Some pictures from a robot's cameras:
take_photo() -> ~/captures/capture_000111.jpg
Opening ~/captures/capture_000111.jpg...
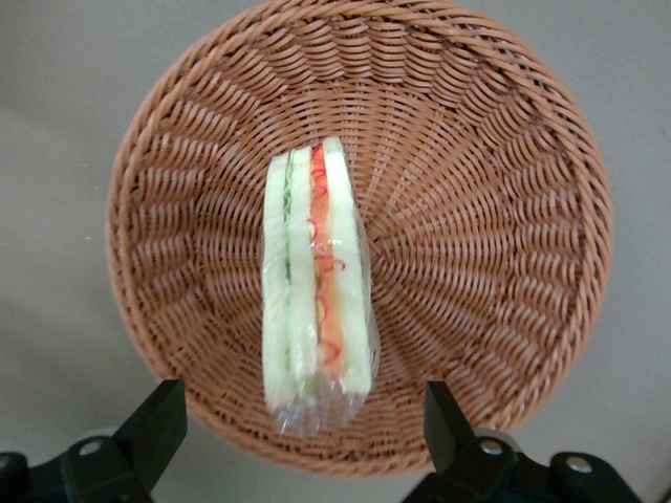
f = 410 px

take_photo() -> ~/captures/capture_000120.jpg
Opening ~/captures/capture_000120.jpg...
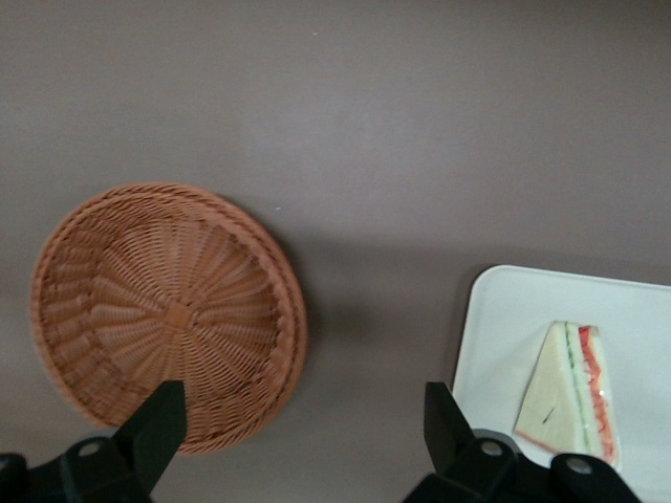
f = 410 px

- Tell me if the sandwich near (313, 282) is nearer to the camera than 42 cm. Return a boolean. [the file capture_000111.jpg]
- true
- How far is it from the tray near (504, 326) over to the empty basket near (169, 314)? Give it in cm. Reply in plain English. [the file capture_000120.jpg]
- The direct distance between the tray near (504, 326) and the empty basket near (169, 314) works out to 37.5 cm.
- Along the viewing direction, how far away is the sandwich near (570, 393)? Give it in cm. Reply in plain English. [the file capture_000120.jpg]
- The sandwich near (570, 393) is at a depth of 39.9 cm.
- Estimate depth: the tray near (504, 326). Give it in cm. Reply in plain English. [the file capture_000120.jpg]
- The camera sees the tray near (504, 326) at a depth of 45.2 cm.
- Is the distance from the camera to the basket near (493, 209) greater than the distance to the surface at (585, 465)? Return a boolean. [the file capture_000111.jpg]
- true
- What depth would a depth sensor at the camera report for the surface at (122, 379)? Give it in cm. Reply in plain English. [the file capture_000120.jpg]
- Measured from the camera, the surface at (122, 379) is 47.1 cm away.
